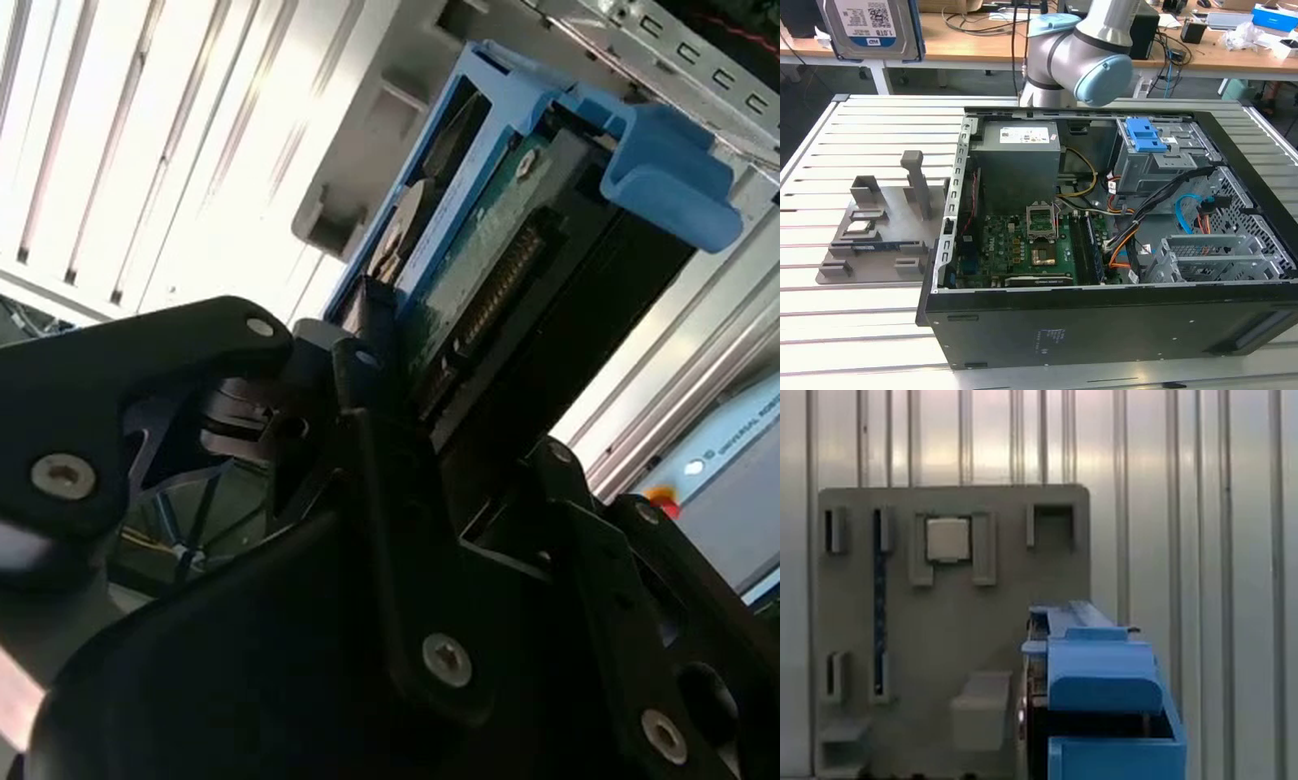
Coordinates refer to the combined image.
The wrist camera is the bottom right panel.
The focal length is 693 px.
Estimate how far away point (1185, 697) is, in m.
0.530
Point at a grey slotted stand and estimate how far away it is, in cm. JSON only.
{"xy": [955, 630], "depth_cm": 52.4}
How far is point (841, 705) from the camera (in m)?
0.524
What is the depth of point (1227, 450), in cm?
53.5
